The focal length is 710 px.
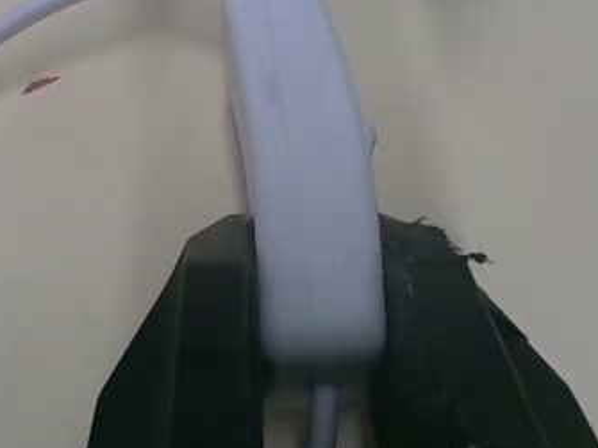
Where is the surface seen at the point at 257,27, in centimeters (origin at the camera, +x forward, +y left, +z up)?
(9.1, 0.5, 2.6)

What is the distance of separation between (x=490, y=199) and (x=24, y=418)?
0.08 metres

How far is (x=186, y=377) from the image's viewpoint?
0.214 ft

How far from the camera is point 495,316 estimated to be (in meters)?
0.07

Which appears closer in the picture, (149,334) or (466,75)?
(149,334)

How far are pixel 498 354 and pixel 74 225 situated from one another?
77 millimetres

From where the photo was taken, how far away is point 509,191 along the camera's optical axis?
0.12 m

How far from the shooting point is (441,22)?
5.39 inches

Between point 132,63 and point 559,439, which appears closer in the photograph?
point 559,439

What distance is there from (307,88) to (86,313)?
54 mm

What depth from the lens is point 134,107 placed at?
12.9 cm

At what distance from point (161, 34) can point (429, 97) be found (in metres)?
0.05

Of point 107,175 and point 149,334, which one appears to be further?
point 107,175

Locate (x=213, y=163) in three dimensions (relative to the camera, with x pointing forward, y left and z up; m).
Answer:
(0.123, 0.015, 0.011)

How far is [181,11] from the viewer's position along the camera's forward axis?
139mm

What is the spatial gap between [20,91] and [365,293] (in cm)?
9.0

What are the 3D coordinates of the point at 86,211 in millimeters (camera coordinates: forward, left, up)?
(120, 37, 2)

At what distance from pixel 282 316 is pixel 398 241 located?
0.02m

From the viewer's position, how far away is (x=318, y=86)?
0.09 m

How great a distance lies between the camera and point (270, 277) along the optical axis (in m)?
0.08

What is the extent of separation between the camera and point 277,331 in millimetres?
74

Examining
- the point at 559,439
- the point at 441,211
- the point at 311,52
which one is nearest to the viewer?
the point at 559,439

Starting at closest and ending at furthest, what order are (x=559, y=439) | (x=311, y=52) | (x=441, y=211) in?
(x=559, y=439) → (x=311, y=52) → (x=441, y=211)
